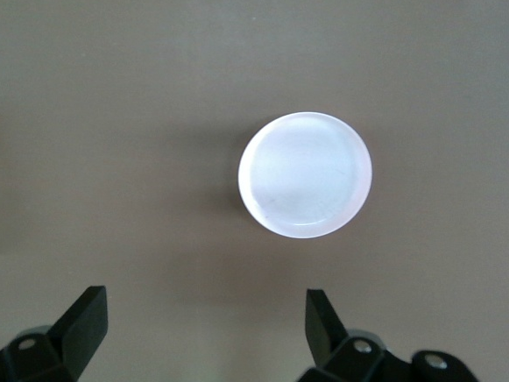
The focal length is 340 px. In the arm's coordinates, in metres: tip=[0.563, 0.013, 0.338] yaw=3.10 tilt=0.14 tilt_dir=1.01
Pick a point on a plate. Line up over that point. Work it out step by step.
Plate: at (306, 175)
Spot straight below the gripper: (237, 159)
Offset right in the image ≈ 0.099 m
Offset up in the image ≈ -0.023 m
Image right, in the arm's axes = (cos(yaw), sin(yaw)) = (cos(3.10), sin(3.10)) = (-0.999, 0.042)
Image up, in the arm's axes = (-sin(yaw), cos(yaw)) = (-0.042, -0.999)
Move = offset right × image right + offset up × image up = 0.099 × (-0.999, 0.042) + (-0.023) × (-0.042, -0.999) = (-0.098, 0.027) m
Goal = tip + move = (0.563, 0.013) + (-0.098, 0.027) = (0.465, 0.040) m
Length of the move = √((-0.098)² + 0.027²) = 0.102 m
Lined up already (within 0.02 m)? 0.102 ≥ 0.02, so no
